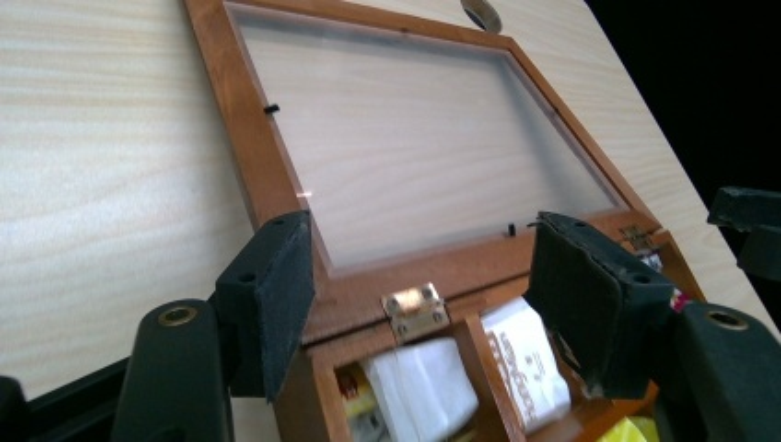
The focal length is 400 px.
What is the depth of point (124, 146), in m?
0.161
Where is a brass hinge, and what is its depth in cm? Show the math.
Location: (413, 306)
Edges: (408, 289), (424, 332)
Size in pixels = √((424 − 408)² + (332 − 289)²) = 46 px
True size ≈ 1.6 cm
Distance from the camera = focal length × true size ÷ size in pixels = 400 × 1.6 ÷ 46 = 13.9 cm
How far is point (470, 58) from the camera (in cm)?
31.7
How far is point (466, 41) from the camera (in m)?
0.299
